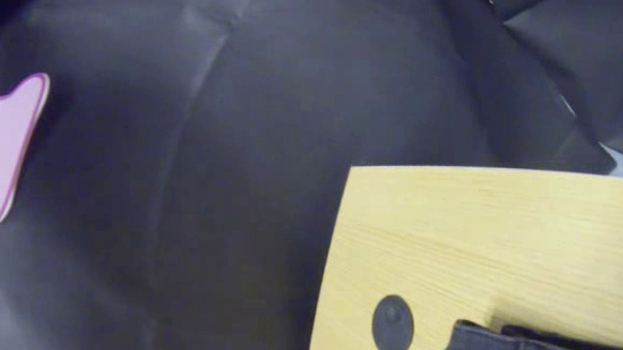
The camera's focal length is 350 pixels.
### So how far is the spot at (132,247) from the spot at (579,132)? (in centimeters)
around 87.9 cm

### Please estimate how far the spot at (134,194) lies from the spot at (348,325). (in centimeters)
around 26.9 cm

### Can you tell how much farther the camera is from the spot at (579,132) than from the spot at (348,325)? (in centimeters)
around 31.6 cm

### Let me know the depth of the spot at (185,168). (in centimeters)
around 34.3 cm

